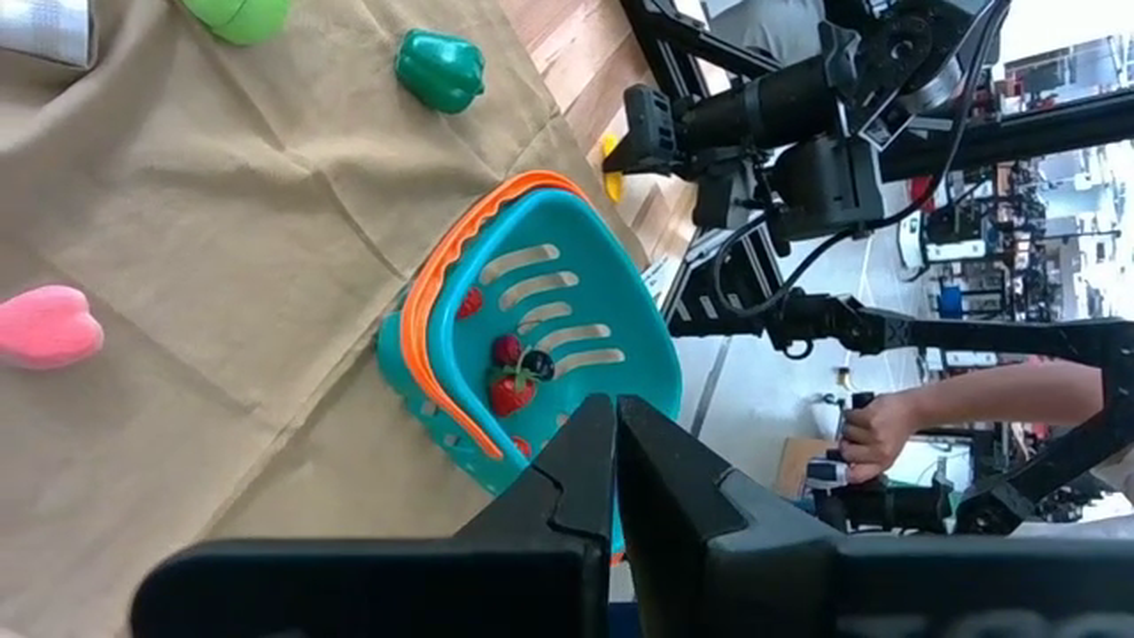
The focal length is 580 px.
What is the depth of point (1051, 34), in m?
3.521
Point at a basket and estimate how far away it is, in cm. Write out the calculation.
Position in the image: (528, 248)
Edges: (422, 422), (634, 268)
Size in pixels = √((634 − 422)² + (422 − 268)²) = 262 px
Actual size ≈ 16.8 cm
Distance = focal length × actual size ÷ size in pixels = 580 × 16.8 ÷ 262 = 37.2 cm
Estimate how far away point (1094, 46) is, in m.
3.406
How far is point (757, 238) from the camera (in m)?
0.786
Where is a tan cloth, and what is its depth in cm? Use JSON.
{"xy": [238, 185], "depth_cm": 28.8}
